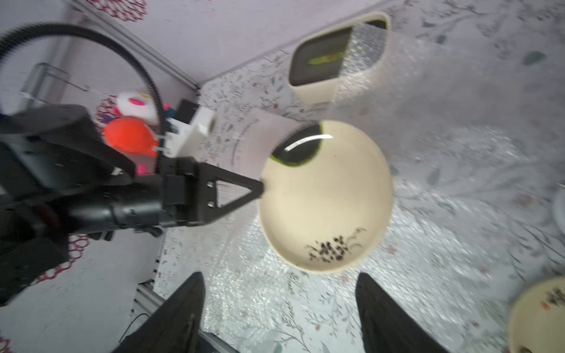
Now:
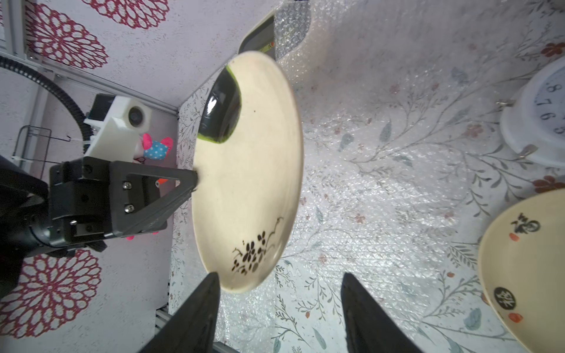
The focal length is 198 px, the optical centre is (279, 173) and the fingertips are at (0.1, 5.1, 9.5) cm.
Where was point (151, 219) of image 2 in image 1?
[222, 216]
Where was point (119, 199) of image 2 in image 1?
[204, 194]
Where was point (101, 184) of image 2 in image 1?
[193, 180]
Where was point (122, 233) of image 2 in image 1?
[205, 223]
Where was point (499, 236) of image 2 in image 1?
[532, 302]
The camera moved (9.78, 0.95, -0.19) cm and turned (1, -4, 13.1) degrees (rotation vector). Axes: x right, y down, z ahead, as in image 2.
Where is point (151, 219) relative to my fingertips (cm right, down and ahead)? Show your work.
Same point in image 1: (222, 216)
Lens distortion: small
Without the rotation = (222, 216) rotated by (-1, 4, -13.1) degrees = (248, 229)
Disparity in x = 248 - 151 = 97 px
Pixels from centre = 248 - 279 = -31 px
Depth = (focal length · move right - pixels from centre · move ahead) / disparity = (198 · 9.78 - (-31) · (-0.19)) / 97 = (1936.44 - 5.89) / 97 = 1930.55 / 97 = 19.9 cm
Right of the camera ≈ -13.0 cm
Down from the camera ≈ 4.4 cm
From the fingertips = (right, down, depth) - fingertips = (-13.0, 4.4, 19.9) - (0.1, 5.1, 9.5) = (-13.1, -0.7, 10.4) cm
Between the fingers? no
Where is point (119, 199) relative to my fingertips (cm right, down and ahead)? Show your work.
Same point in image 1: (204, 194)
Lens distortion: small
Without the rotation = (204, 194) rotated by (-1, 4, -13.1) degrees = (226, 212)
Disparity in x = 226 - 119 = 107 px
Pixels from centre = 226 - 279 = -53 px
Depth = (focal length · move right - pixels from centre · move ahead) / disparity = (198 · 9.78 - (-53) · (-0.19)) / 107 = (1936.44 - 10.07) / 107 = 1926.37 / 107 = 18.0 cm
Right of the camera ≈ -14.7 cm
Down from the camera ≈ 2.2 cm
From the fingertips = (right, down, depth) - fingertips = (-14.7, 2.2, 18.0) - (0.1, 5.1, 9.5) = (-14.8, -2.9, 8.5) cm
Between the fingers? no
